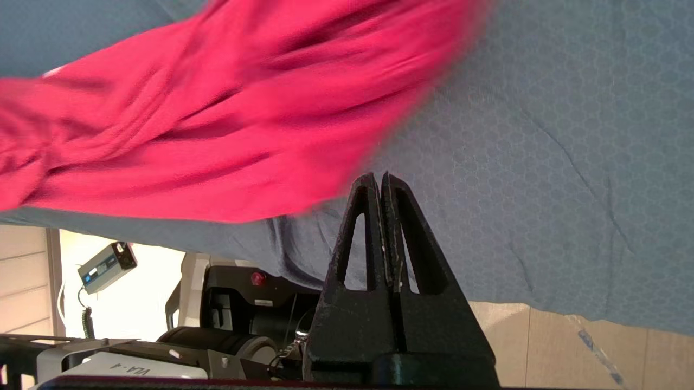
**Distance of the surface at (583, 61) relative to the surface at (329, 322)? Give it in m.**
0.194 m

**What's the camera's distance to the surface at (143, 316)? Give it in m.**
1.184 m

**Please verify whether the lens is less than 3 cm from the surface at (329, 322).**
no

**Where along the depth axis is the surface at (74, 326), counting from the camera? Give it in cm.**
131.4 cm

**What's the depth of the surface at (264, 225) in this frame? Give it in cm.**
29.5 cm

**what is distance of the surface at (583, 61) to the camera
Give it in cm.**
18.2 cm

